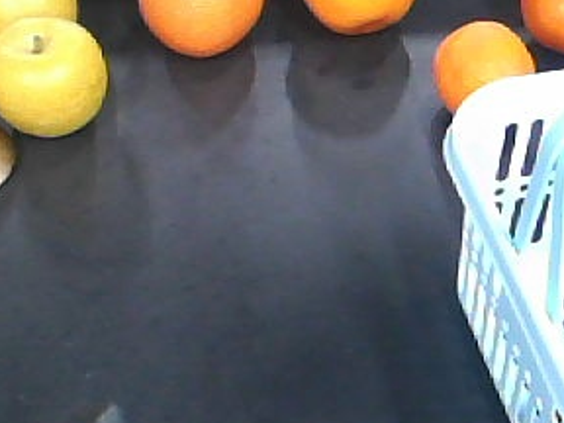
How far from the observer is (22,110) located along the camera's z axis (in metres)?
0.664

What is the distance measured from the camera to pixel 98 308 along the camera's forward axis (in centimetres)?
60.1

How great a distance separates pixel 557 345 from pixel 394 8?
15.45 inches

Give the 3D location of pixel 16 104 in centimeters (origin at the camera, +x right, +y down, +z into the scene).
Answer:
(-17.3, -7.0, 66.1)

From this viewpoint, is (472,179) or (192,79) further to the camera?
(192,79)

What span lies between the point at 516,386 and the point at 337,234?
182 millimetres

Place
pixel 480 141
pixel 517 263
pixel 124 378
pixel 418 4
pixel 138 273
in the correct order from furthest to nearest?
pixel 418 4, pixel 138 273, pixel 124 378, pixel 480 141, pixel 517 263

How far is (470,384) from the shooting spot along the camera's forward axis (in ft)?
1.848

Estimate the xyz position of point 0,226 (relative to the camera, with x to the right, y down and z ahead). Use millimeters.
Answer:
(-179, 10, 645)

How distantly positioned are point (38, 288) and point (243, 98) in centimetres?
21.2

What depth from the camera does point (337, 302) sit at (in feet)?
1.982

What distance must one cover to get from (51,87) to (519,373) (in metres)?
0.362

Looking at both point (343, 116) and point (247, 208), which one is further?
point (343, 116)

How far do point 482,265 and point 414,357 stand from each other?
9.4 centimetres

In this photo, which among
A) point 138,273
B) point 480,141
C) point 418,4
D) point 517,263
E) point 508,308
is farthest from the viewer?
point 418,4

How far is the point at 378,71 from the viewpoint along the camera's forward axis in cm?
75.0

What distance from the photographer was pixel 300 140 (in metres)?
0.699

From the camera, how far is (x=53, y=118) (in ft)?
2.194

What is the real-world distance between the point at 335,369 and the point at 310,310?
4.5cm

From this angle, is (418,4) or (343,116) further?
(418,4)

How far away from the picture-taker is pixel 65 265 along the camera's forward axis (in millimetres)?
624

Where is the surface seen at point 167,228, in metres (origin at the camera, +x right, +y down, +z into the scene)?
(-0.074, 0.011, 0.644)

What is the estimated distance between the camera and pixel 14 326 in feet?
1.949
